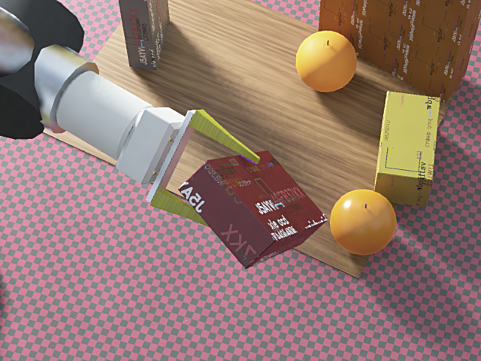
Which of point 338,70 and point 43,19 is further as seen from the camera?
point 338,70

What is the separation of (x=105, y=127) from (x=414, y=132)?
504 millimetres

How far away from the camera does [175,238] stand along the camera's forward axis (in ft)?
4.65

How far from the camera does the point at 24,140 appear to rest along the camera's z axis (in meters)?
1.49

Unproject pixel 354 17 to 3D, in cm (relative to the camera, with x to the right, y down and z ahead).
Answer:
(14.8, -21.1, 148.7)

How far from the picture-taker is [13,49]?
1.01 meters

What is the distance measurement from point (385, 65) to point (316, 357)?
0.42 metres

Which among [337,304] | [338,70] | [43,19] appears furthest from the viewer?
[338,70]

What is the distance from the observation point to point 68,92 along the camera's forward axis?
103.9cm

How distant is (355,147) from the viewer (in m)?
1.48

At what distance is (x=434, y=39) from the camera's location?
1417mm

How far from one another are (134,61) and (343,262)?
0.40 m

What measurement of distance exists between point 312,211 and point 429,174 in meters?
0.36

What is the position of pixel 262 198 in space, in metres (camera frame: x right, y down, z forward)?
(0.019, 0.015, 0.980)

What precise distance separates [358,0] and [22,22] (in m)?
0.54

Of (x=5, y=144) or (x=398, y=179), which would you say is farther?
(x=5, y=144)

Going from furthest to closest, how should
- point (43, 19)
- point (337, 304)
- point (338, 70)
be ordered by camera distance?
point (338, 70) → point (337, 304) → point (43, 19)

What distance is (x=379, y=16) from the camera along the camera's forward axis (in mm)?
1453

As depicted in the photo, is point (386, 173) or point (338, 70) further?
point (338, 70)

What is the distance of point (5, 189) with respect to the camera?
4.771 ft

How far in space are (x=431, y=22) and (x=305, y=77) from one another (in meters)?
0.18

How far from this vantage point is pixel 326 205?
4.703 feet

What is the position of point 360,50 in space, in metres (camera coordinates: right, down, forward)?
(0.160, -0.174, 1.533)
